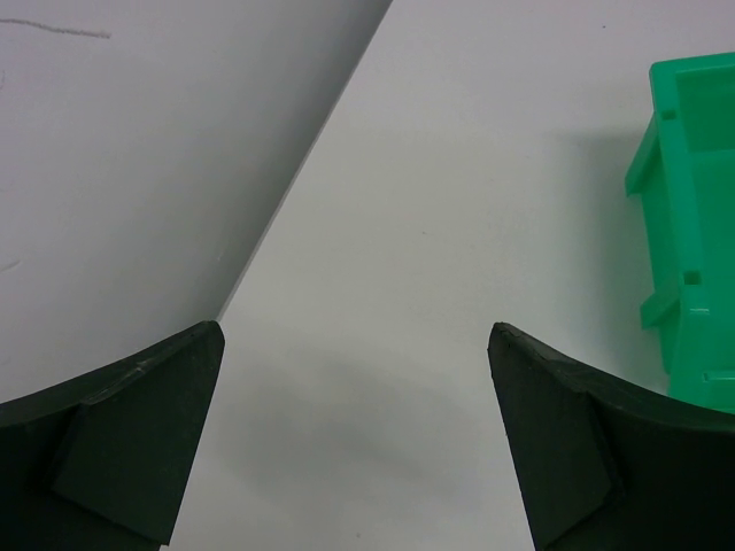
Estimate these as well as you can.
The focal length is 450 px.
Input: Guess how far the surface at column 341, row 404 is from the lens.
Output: Estimated at 12.0 in.
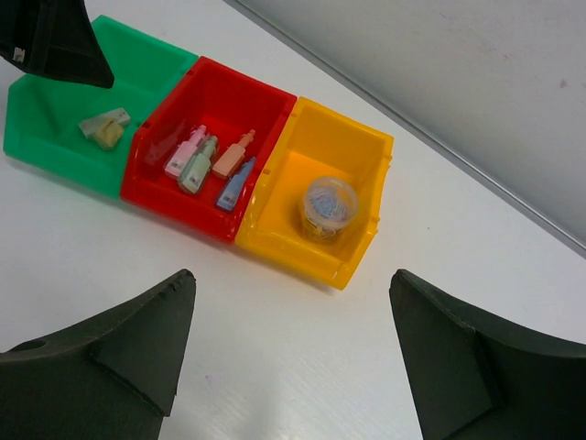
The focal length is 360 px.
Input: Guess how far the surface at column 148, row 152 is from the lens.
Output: Estimated at 13.6 in.
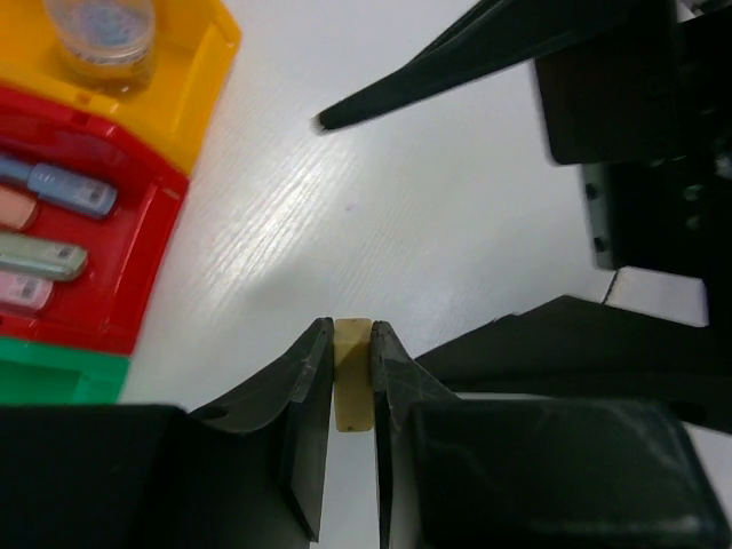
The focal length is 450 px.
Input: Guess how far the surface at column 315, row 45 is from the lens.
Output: Estimated at 14.6 in.
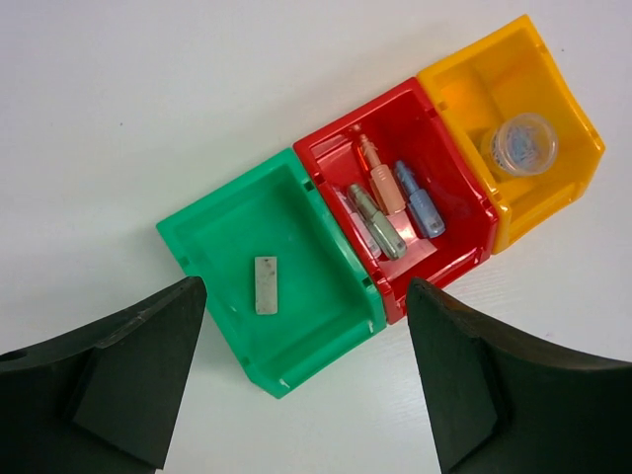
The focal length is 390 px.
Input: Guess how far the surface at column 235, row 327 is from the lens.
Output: Estimated at 11.5 in.
